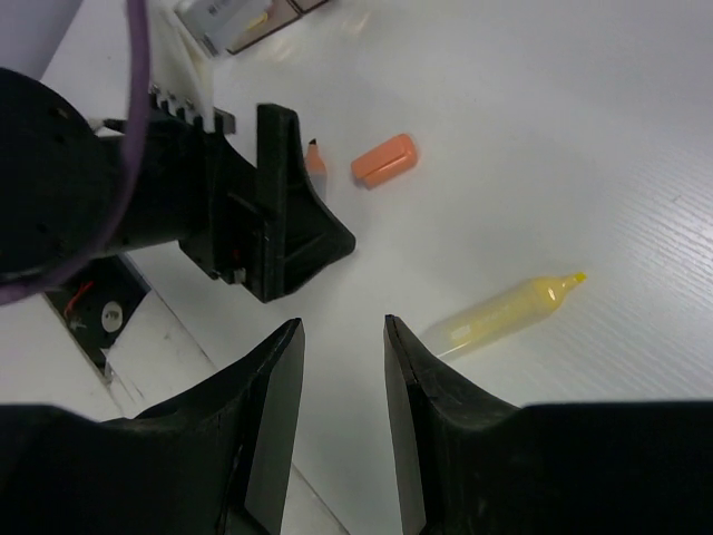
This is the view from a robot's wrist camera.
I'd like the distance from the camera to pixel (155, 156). 19.8 cm
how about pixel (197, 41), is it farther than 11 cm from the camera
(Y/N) Y
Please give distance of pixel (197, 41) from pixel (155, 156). 5.3 cm
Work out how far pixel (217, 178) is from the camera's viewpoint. 21.2 cm
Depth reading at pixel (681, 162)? 23.6 cm
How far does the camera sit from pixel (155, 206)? 20.4 cm
